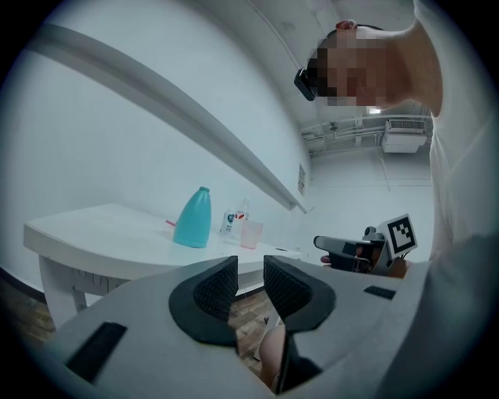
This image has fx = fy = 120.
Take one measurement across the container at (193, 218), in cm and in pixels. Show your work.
Physical size ~ 6.9 cm
Edge pixels: (180, 214), (210, 218)
Size in pixels = sqrt((210 - 180)**2 + (218 - 214)**2) = 30 px
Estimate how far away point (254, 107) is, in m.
1.04
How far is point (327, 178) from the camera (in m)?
2.46
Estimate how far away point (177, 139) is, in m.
0.67
